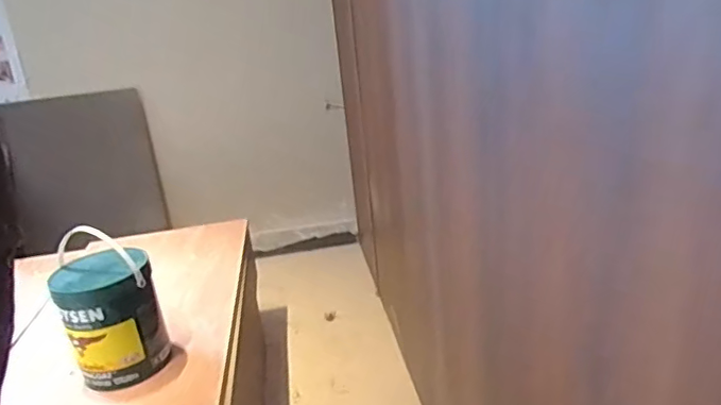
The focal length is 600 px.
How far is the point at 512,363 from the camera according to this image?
70.4 cm

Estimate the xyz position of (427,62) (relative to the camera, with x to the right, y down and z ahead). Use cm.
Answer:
(10.1, -21.1, 89.9)

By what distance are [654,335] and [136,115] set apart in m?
1.966

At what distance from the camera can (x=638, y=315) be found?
41.2cm

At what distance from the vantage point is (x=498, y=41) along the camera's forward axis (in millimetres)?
617

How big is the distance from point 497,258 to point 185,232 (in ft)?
4.040

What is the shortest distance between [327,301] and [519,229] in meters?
1.320

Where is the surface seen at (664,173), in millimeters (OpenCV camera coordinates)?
(186, -18, 366)

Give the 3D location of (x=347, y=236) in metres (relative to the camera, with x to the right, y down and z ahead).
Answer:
(-0.050, 0.134, 2.340)

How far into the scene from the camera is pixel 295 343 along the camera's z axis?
1.767m

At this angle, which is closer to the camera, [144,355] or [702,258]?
[702,258]

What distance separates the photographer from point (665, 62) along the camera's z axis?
0.352 m

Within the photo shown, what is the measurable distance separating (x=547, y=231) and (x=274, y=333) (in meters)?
1.321

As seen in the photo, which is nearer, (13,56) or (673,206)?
(673,206)

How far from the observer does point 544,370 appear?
0.610 metres

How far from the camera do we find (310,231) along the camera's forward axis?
2400 mm

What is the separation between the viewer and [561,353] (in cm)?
56.5

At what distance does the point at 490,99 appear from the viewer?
66.1 centimetres

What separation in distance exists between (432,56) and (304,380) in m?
1.025

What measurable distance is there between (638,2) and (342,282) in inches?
65.69

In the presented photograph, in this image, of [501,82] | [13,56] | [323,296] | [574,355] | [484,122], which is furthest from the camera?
[13,56]

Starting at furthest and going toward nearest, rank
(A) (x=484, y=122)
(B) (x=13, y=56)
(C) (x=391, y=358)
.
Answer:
(B) (x=13, y=56)
(C) (x=391, y=358)
(A) (x=484, y=122)

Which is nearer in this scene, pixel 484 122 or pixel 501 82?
pixel 501 82
